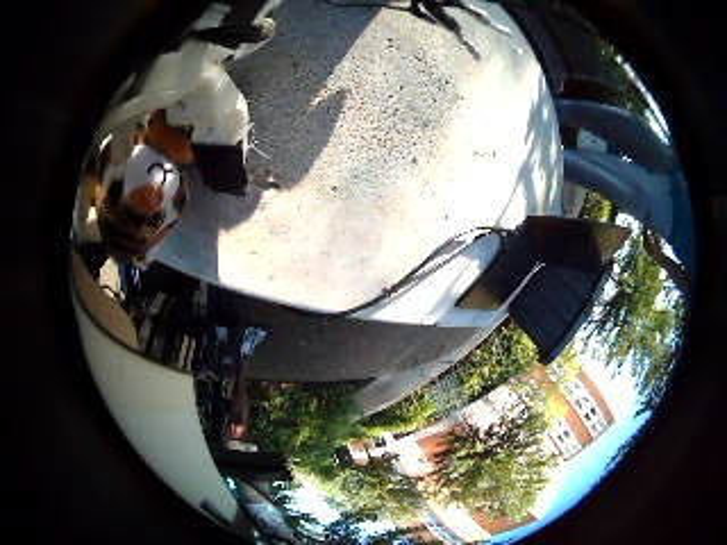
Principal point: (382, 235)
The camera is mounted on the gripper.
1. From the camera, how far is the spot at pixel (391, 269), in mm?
Approx. 212 mm.
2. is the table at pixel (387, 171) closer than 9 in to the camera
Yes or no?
Yes.
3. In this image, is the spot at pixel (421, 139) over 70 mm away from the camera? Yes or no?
Yes.
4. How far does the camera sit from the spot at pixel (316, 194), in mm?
Approx. 132 mm.
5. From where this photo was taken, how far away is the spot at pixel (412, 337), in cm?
Approx. 151.7 cm.
